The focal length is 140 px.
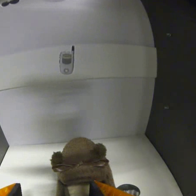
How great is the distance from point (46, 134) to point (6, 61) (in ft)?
0.636

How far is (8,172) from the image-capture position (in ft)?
0.627

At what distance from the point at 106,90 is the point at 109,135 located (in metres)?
0.122

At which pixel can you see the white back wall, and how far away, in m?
(69, 111), 0.273 m

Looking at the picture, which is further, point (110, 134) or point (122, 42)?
point (110, 134)

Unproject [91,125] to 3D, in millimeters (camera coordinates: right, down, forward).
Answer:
(-13, 65, 296)

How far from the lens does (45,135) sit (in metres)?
0.282

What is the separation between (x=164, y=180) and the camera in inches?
7.89

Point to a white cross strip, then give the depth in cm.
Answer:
[112,64], 25.7 cm

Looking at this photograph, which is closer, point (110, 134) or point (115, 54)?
point (115, 54)

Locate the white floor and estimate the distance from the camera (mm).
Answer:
(29, 168), 211 mm

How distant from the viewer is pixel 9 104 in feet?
0.783

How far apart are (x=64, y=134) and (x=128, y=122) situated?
14.5 centimetres

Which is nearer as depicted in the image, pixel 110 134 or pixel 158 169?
pixel 158 169

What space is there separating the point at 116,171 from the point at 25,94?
23.4cm

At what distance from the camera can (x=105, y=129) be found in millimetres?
308

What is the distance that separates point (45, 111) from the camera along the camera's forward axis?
10.30 inches

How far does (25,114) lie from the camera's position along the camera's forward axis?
0.832ft

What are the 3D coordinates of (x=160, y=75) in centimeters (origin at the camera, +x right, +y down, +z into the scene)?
(13.0, -5.9, 27.2)

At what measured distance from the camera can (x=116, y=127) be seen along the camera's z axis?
312 mm
